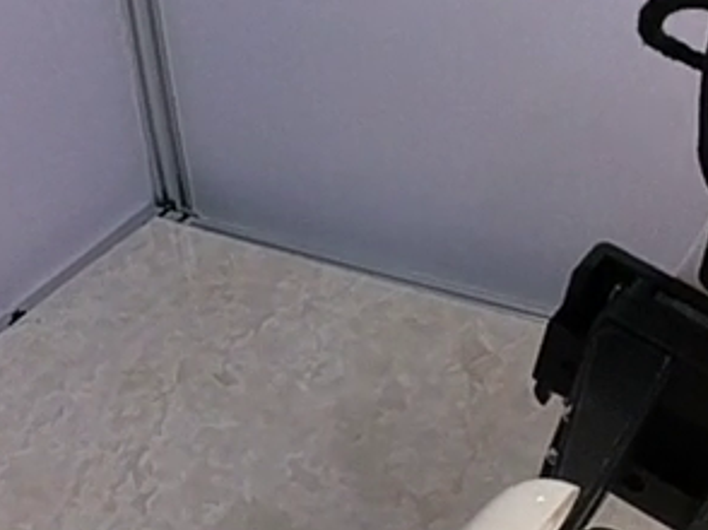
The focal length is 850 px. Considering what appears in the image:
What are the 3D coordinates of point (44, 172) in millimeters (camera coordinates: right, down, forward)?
(-313, -90, 820)

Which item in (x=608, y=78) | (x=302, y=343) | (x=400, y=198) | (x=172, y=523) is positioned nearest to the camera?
(x=172, y=523)

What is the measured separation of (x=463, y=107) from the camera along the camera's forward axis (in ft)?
2.45

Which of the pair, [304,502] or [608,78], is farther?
[608,78]

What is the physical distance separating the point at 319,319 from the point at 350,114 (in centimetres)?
20.4

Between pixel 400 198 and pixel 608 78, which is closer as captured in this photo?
pixel 608 78

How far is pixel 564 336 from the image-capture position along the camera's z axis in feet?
0.77

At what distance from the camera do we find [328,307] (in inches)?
30.33

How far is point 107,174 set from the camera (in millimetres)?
900

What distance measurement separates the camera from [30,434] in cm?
65.1

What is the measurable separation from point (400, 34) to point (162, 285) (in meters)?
0.33

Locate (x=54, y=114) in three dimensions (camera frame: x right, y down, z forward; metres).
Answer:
(-0.303, -0.148, 0.814)

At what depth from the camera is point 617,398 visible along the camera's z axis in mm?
197

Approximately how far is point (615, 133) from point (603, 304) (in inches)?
19.47

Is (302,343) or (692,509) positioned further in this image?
(302,343)

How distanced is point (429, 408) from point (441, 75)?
293mm

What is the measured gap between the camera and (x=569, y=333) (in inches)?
9.20

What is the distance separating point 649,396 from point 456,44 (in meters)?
0.57

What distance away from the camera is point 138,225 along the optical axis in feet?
3.06

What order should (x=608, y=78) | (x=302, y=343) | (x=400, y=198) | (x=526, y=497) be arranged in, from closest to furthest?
(x=526, y=497) < (x=608, y=78) < (x=302, y=343) < (x=400, y=198)

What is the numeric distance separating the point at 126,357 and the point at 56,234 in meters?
0.20

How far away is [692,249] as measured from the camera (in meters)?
0.70

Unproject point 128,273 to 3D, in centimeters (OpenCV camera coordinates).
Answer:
(-22.7, 1.0, 84.0)
